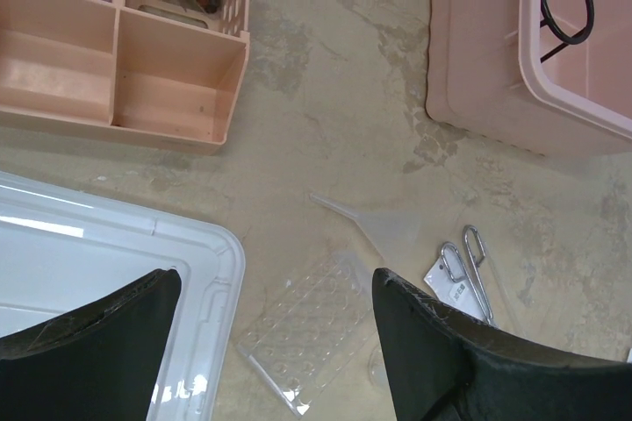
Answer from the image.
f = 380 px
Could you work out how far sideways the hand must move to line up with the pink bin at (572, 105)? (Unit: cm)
Right 24.5 cm.
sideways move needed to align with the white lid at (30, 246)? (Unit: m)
Left 0.180 m.
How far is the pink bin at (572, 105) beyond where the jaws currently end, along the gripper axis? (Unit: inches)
~7.8 in.
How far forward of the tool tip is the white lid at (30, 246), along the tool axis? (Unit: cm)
~8.2 cm.
